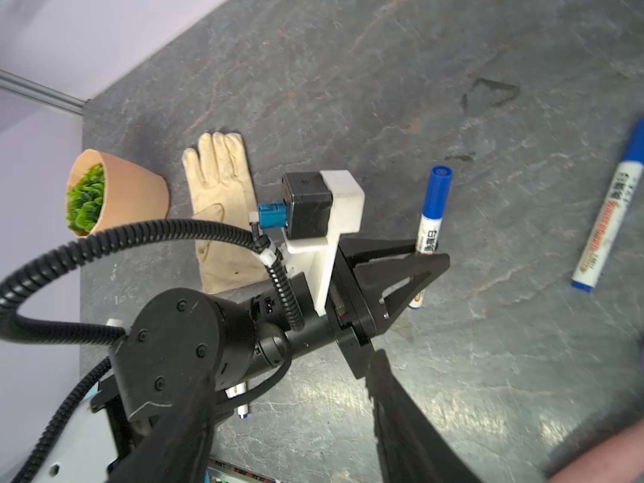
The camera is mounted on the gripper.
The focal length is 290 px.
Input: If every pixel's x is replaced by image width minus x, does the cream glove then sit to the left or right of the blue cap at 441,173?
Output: right
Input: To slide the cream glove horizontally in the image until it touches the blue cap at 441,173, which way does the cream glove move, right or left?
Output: right
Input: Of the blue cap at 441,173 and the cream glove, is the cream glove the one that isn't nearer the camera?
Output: yes
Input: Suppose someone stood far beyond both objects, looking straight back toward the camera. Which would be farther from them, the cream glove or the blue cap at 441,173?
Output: the blue cap
